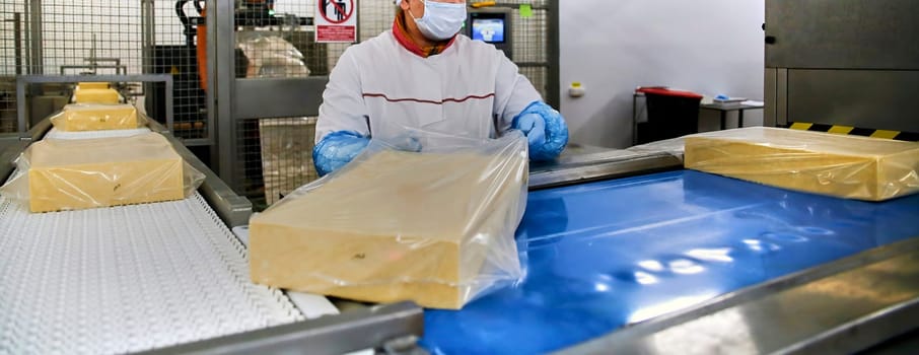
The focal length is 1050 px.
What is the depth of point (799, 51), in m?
3.255
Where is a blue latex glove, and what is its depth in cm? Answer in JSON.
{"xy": [543, 131], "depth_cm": 279.6}
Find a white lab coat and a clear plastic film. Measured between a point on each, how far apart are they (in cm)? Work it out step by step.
White lab coat: pixel (423, 89), depth ≈ 292.5 cm
Clear plastic film: pixel (402, 223), depth ≈ 171.2 cm
Gap in the image plane ≈ 32.1 cm
Depth gap = 292.5 − 171.2 = 121.3 cm
Distance = √(gap in the image plane² + depth gap²) = √(32.1² + 121.3²) = 125.5 cm
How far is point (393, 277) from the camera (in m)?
1.668
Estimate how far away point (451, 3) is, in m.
2.859
